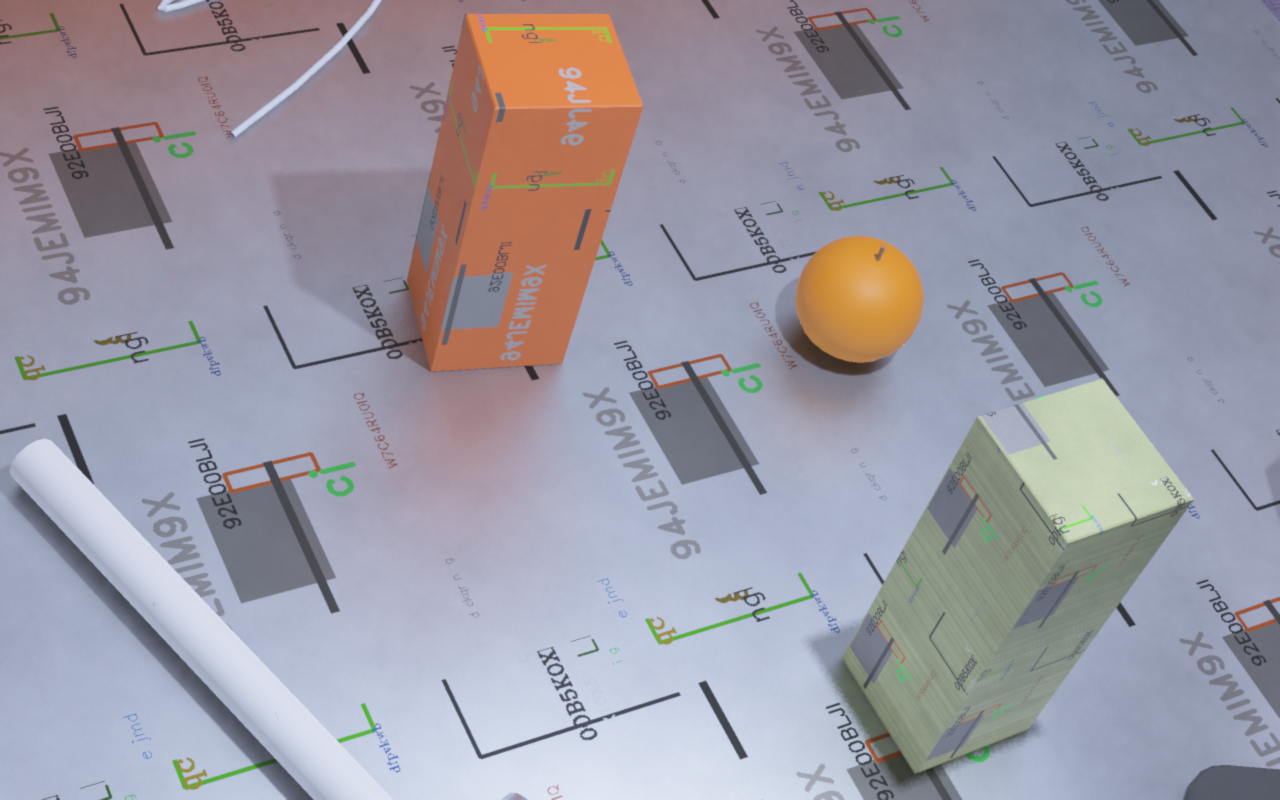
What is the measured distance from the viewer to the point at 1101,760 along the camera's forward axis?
1.068m

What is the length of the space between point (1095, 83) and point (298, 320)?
23.26 inches

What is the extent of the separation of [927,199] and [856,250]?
0.155 m

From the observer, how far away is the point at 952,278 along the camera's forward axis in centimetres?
126.5

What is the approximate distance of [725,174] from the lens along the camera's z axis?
127.7cm

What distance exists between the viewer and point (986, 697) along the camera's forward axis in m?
0.996

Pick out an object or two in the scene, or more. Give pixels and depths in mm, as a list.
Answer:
- box (1012, 571): 927 mm

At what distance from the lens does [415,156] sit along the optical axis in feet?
4.022

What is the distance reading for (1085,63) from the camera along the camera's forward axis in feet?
4.686

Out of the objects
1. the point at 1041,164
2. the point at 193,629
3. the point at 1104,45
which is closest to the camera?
the point at 193,629

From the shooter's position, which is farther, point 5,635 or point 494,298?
point 494,298

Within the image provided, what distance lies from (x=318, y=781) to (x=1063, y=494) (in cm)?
34.9

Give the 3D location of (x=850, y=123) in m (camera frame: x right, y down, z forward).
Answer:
(0.133, -0.174, 1.333)

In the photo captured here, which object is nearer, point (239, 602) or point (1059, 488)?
point (1059, 488)

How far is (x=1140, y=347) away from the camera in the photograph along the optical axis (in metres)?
1.265

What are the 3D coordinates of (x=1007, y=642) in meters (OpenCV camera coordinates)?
(0.165, 0.109, 0.949)

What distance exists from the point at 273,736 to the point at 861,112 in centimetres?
60.0

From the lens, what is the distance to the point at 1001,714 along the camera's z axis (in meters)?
1.028
